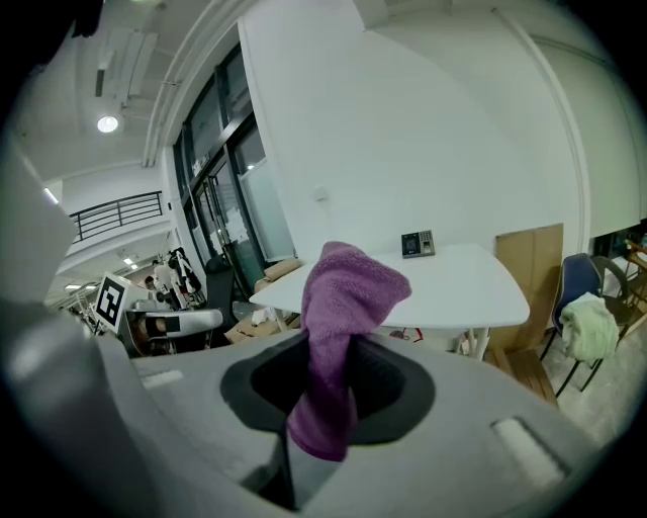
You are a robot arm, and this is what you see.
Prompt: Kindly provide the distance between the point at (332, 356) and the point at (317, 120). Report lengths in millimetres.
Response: approximately 1331 millimetres

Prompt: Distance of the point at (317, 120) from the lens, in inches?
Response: approximately 35.3 inches

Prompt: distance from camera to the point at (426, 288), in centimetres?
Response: approximately 43.7 centimetres

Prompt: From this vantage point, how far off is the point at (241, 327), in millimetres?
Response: approximately 1069 millimetres

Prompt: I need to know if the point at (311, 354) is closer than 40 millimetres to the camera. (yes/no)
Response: no

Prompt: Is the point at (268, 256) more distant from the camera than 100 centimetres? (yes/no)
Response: yes

